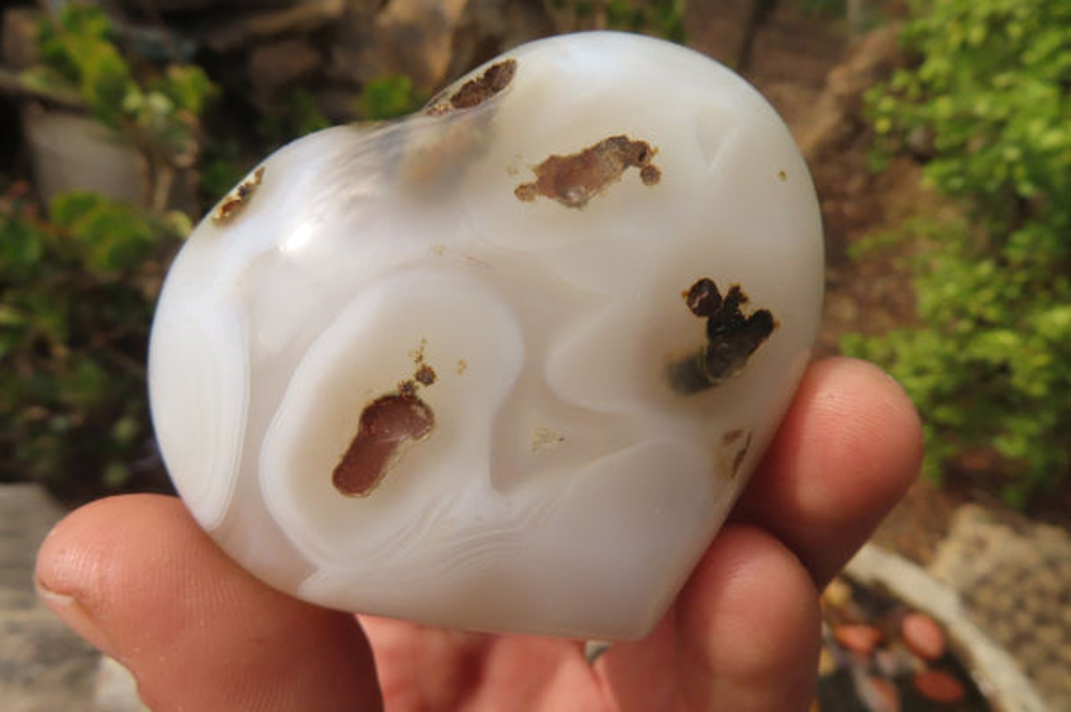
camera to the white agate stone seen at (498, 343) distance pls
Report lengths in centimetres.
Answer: 12.5
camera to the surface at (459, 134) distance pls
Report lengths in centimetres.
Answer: 13.2
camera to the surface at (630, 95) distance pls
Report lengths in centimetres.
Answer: 13.1
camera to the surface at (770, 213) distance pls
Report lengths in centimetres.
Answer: 13.0
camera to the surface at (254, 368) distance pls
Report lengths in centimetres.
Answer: 12.6
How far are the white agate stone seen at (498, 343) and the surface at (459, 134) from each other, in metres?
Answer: 0.024
